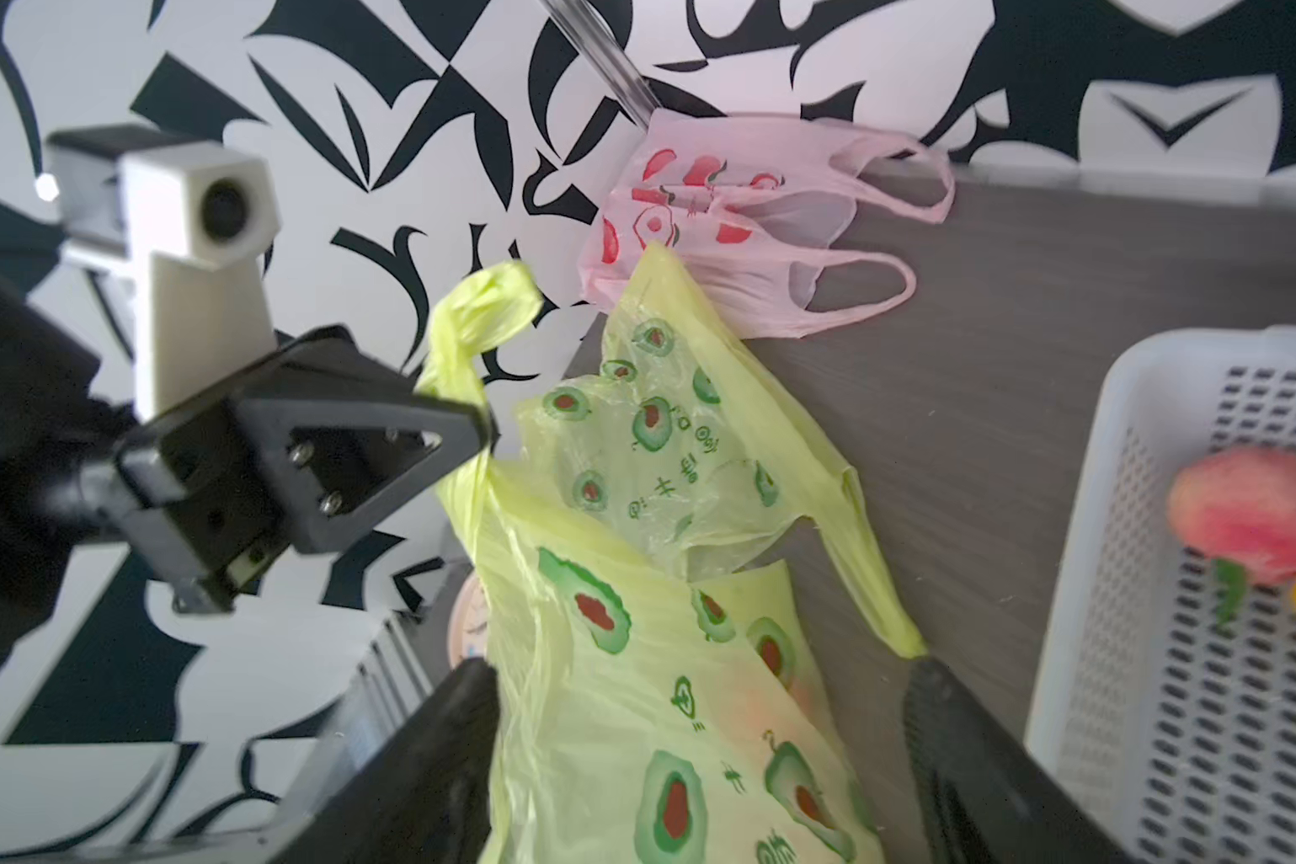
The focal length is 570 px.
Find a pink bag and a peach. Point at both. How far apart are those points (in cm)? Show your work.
Pink bag: at (743, 192), depth ~ 64.9 cm
Peach: at (1248, 504), depth ~ 28.6 cm
Offset in the image plane ~ 34.6 cm
Depth offset = 64.9 - 28.6 = 36.3 cm
Distance = sqrt(offset in the image plane**2 + depth offset**2) = sqrt(34.6**2 + 36.3**2) = 50.1 cm
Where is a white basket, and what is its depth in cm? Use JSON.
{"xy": [1226, 749], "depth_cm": 30.2}
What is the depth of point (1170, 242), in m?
0.422
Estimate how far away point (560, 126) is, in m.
0.740
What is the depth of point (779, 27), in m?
0.557
